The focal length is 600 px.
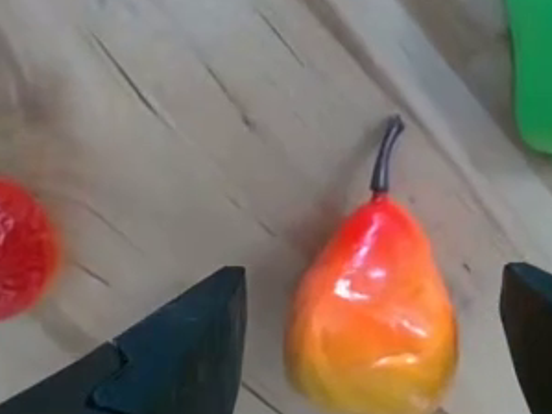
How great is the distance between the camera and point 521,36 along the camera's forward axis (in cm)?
9.8

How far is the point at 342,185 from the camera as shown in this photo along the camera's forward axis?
0.370 ft

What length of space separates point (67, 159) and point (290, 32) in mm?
48

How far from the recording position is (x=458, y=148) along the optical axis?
0.358ft

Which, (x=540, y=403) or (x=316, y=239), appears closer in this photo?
(x=540, y=403)

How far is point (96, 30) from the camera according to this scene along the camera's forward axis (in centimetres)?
10.9

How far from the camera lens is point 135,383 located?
65mm

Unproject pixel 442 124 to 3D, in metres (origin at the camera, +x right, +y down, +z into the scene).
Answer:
(0.031, -0.015, 0.108)

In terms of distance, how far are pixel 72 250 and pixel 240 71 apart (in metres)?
0.048

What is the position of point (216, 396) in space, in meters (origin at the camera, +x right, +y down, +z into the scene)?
(-0.008, 0.027, 0.087)

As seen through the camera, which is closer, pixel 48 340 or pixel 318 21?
pixel 318 21

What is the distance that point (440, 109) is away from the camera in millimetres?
107

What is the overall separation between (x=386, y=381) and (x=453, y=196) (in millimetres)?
38

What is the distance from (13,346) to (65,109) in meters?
0.050

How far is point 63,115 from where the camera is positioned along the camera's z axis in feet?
0.372

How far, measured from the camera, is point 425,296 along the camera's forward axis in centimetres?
9.8

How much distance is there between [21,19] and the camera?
0.109m

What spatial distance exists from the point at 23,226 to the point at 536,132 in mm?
93

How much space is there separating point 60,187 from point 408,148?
0.067 m

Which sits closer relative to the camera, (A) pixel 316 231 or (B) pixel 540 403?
(B) pixel 540 403

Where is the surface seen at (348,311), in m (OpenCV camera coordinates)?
(0.012, 0.017, 0.095)
